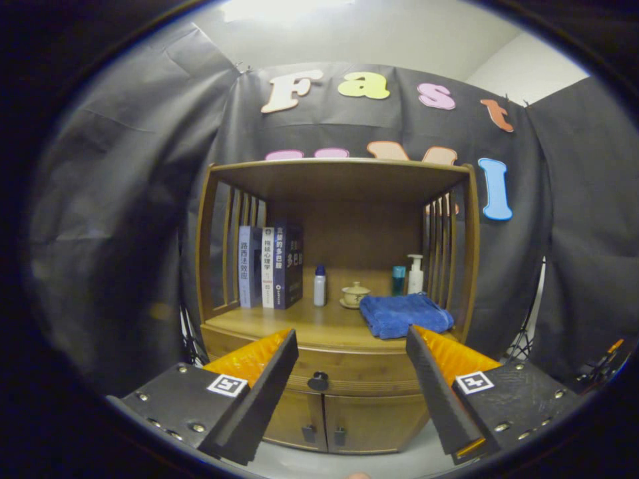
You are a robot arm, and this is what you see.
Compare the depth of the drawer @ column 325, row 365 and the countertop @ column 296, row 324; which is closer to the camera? The drawer.
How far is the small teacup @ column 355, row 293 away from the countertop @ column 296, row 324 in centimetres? 19.6 centimeters.
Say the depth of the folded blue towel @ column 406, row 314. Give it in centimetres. 39.0 centimeters.
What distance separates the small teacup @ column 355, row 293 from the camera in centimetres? 57.0 centimeters.
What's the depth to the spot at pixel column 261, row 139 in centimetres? 78.2 centimeters.
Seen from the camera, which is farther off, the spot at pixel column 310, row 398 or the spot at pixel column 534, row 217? The spot at pixel column 534, row 217.
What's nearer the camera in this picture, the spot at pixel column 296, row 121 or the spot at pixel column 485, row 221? The spot at pixel column 485, row 221.
